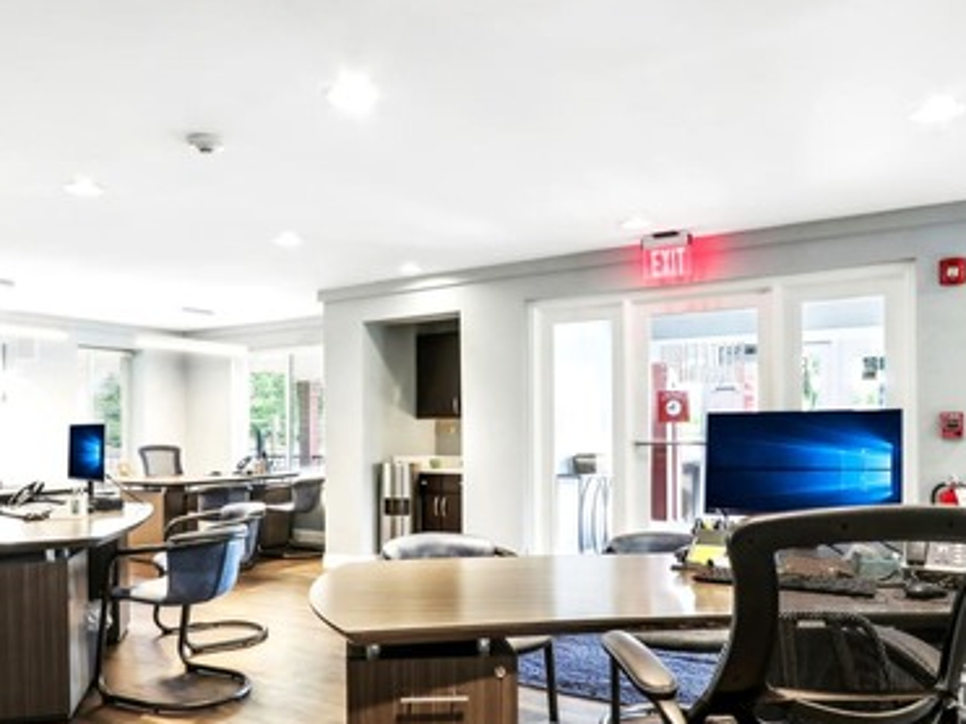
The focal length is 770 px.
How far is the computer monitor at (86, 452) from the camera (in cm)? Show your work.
Edges: (87, 422), (86, 482)
Physical size ≈ 33.7 cm
Size in the image = √((87 - 86)² + (482 - 422)²) = 60 px
Distance from the camera = focal length × physical size / size in the image = 770 × 33.7 / 60 = 432.5 cm
